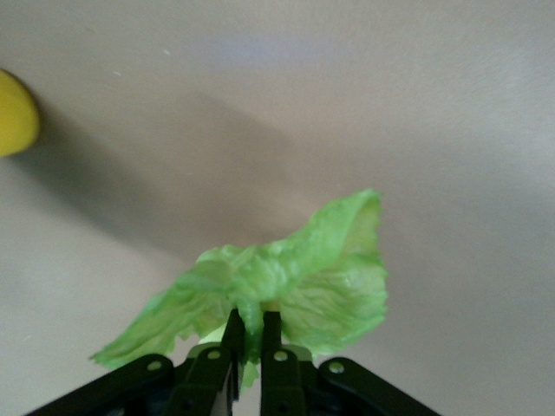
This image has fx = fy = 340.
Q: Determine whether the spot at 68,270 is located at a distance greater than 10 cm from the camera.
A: Yes
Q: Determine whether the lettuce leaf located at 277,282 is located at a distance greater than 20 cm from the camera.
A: No
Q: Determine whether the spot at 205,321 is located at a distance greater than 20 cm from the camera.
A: No
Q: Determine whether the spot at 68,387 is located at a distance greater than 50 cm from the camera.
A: No
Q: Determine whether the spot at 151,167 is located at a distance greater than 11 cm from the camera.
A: Yes
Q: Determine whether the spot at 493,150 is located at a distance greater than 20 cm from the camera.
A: No
